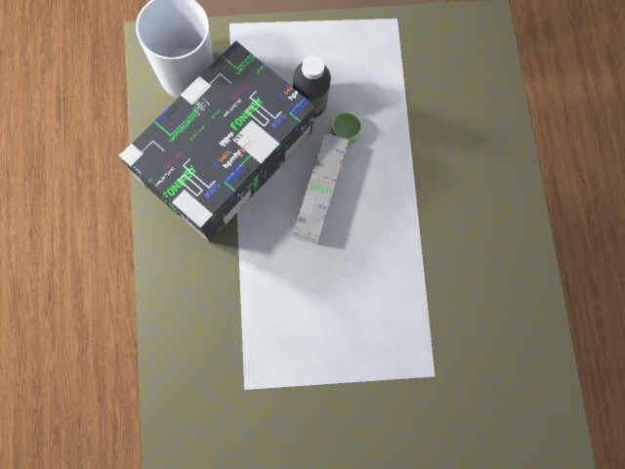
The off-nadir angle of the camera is 13°.
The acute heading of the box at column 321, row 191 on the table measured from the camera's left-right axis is 73°.
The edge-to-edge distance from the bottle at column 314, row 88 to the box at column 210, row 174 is 9 mm.
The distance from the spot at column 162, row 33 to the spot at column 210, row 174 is 246 mm.
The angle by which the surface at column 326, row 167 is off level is 0°.
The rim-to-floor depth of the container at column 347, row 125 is 23 mm.
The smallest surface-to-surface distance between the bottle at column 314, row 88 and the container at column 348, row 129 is 24 mm.
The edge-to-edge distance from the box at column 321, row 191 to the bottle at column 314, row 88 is 41 mm.
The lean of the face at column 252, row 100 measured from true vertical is 90°.
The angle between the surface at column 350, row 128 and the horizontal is 1°.
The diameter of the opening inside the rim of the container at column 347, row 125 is 41 mm.
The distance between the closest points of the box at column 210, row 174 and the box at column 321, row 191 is 22 mm.
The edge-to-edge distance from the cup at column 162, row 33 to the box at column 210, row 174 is 13 mm.
